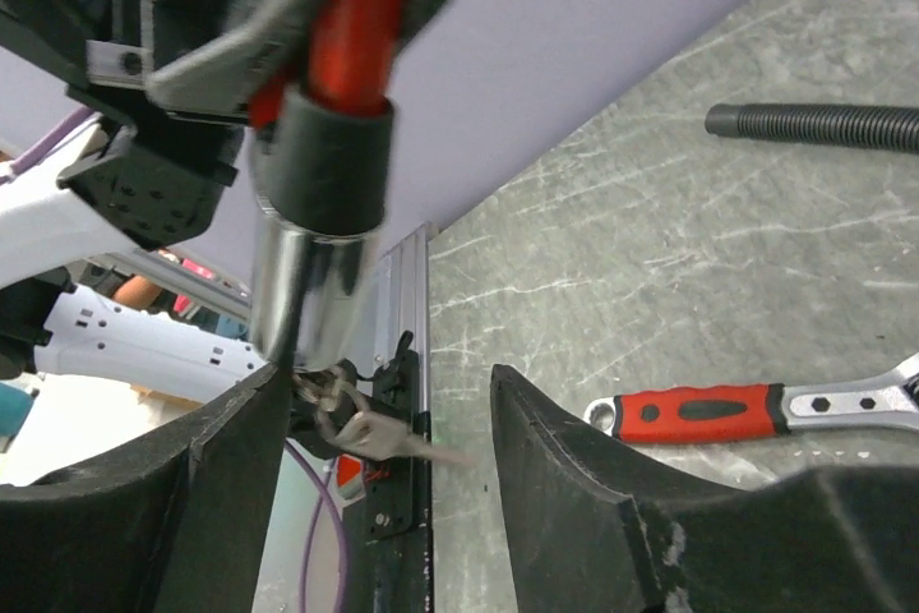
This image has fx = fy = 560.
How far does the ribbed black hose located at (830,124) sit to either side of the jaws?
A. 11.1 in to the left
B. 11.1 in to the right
B.
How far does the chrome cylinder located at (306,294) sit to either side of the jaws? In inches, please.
0.6 in to the left
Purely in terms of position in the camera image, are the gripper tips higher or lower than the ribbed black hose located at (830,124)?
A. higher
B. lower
B.
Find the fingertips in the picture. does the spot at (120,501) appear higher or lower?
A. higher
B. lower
B.
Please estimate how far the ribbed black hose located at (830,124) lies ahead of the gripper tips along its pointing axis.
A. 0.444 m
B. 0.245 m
B.
